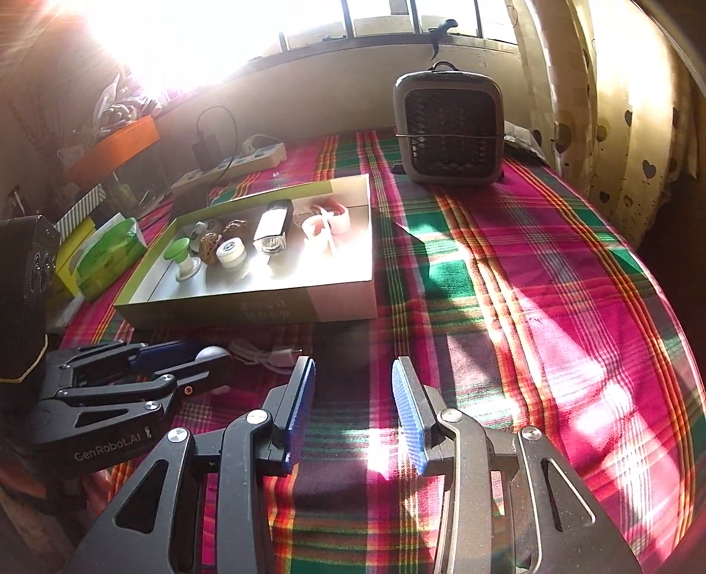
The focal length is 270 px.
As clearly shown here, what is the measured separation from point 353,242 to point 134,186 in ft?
1.94

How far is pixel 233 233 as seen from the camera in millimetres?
244

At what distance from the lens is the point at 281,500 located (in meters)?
0.11

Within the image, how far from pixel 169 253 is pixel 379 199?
0.23 m

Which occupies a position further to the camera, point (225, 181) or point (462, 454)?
point (225, 181)

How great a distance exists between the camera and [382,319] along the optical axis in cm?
17.2

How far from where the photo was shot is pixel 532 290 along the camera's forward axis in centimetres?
16.5

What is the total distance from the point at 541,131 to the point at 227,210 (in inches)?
21.35

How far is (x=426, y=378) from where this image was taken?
5.58 inches

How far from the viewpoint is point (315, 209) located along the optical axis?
25.0 cm

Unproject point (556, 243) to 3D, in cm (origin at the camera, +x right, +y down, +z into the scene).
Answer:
(18.7, -4.9, 19.2)

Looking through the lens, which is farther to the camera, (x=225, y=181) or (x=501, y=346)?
(x=225, y=181)

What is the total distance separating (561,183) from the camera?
26.5 centimetres

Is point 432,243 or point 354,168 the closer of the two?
point 432,243

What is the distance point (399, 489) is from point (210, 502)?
105mm

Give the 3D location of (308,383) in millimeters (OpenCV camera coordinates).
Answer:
(-17, 34, 102)

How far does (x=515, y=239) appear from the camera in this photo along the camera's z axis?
7.99 inches

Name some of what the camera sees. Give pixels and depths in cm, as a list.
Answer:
- grey fan heater [448, 128]: 22.4 cm
